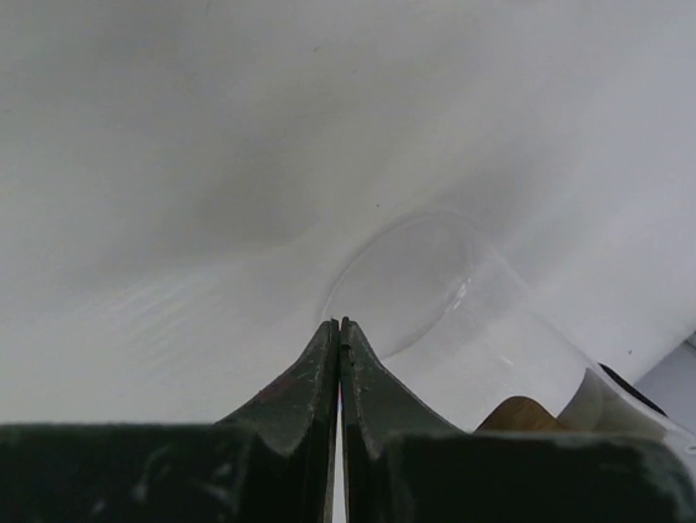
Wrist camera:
depth from camera for pixel (x=590, y=137)
Answer in a sentence.

The camera is separated from pixel (x=590, y=137) by 0.232 meters.

Work out how far pixel (x=58, y=80) is from the camera's viewpoint. Answer in a sentence.

Measured from the camera, pixel (x=58, y=80) is 0.105 meters away.

What depth does the camera see pixel (x=311, y=72) at? Answer in a sentence.

Pixel (x=311, y=72) is at a depth of 0.136 meters.

Would pixel (x=374, y=230) be farther from the viewpoint than pixel (x=247, y=65)? Answer yes or no.

Yes

how far is it pixel (x=590, y=137) to pixel (x=374, y=230)
Answer in a sentence.

The 3D distance between pixel (x=590, y=137) and pixel (x=374, y=230) comes to 0.124 meters.

